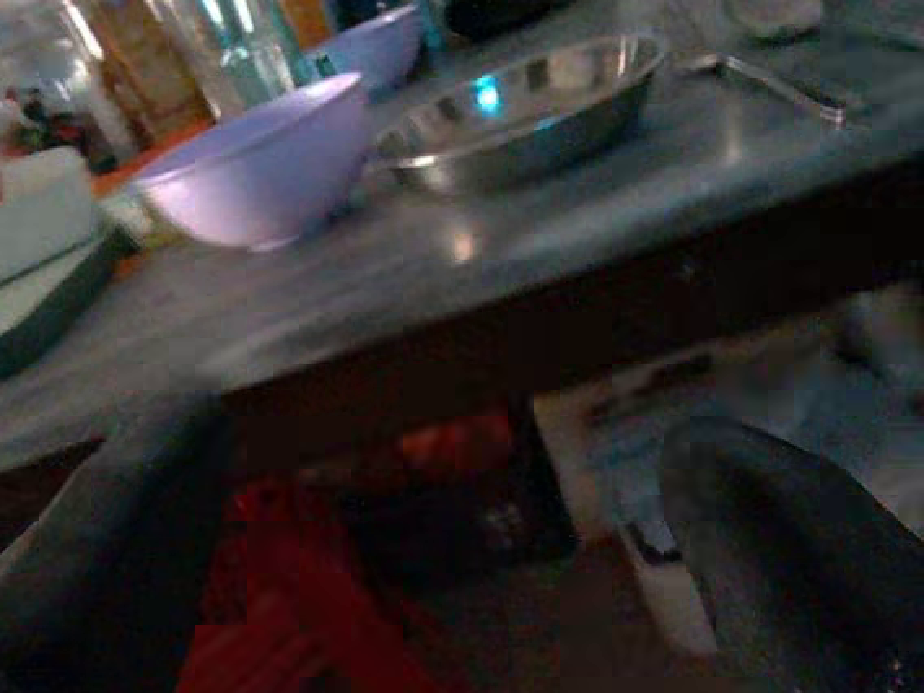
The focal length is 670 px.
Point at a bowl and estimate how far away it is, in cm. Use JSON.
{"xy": [264, 178], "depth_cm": 32.8}
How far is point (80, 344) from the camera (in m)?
0.397
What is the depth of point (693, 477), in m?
0.093
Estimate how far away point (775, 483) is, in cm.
7.9
